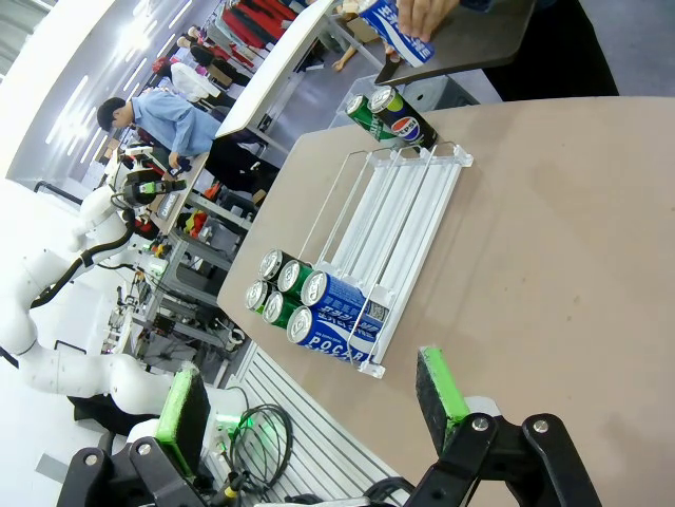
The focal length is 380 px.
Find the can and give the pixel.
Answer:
[400,25]

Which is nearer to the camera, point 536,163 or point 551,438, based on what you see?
point 551,438

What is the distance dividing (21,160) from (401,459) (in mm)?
5191

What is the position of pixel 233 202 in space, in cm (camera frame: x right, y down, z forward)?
(-92.1, -52.7, 328.3)

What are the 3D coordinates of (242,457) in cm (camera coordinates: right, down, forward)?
(-26.4, 54.0, 94.2)

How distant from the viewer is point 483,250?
510 millimetres

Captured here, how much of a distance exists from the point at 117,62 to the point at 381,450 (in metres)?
6.04

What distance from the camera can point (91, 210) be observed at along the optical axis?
85.6 cm

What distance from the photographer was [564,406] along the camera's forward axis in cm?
34.2

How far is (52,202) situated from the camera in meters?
3.20

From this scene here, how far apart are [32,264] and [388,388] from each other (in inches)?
33.52

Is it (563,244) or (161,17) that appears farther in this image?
(161,17)

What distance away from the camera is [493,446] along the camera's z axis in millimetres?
91

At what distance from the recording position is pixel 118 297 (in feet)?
9.36

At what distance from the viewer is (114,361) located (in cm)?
84.4

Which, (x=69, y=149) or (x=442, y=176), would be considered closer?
(x=442, y=176)

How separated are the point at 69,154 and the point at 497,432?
652.4 centimetres

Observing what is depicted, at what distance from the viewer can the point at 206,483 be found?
39.38 inches
